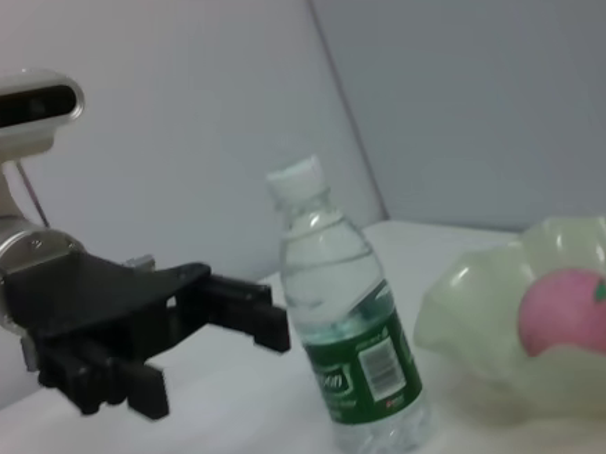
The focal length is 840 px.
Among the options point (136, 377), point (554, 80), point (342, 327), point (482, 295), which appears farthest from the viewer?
point (554, 80)

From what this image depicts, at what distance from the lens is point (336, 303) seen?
45.7cm

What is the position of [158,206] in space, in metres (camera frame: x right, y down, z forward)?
(-0.155, -0.021, 0.903)

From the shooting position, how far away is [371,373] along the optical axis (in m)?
0.465

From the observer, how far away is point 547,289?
0.492 metres

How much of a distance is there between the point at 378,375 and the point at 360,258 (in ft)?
0.220

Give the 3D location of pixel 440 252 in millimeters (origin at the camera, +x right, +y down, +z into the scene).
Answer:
(132, 25, 802)

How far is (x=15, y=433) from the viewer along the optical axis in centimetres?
75.0

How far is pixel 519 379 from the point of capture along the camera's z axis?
435mm

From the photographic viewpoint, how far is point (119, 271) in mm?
404

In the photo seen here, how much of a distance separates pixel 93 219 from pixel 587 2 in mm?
527

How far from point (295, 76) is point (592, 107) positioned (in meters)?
0.387

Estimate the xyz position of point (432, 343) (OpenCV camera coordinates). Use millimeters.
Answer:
(76, 69, 488)

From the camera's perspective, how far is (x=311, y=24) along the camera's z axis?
94.4cm

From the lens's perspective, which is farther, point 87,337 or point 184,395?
point 184,395

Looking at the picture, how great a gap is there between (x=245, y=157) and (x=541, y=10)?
0.388 meters

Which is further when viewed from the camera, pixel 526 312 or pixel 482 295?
pixel 482 295

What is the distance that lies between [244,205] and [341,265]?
1.604 ft

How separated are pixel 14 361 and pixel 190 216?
232 mm

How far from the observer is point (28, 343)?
36.9 cm

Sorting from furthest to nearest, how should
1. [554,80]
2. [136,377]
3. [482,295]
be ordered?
[554,80]
[482,295]
[136,377]

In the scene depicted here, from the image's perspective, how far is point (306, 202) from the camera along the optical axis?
1.487ft

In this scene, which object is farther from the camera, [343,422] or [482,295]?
[482,295]
